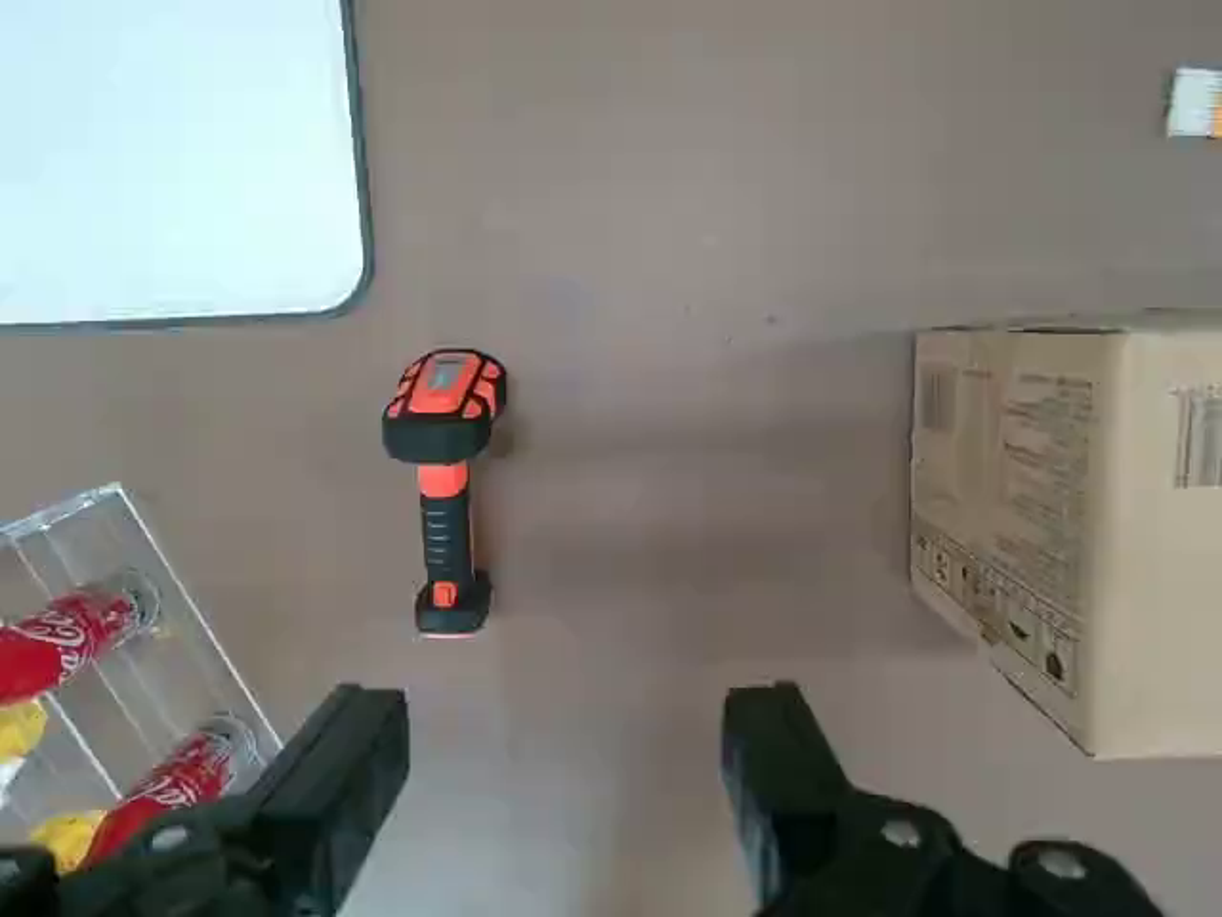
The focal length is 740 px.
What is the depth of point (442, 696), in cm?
59.2
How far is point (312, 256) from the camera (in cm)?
52.9
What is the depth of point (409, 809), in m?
0.612
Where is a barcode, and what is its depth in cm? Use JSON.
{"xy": [940, 381], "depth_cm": 49.5}
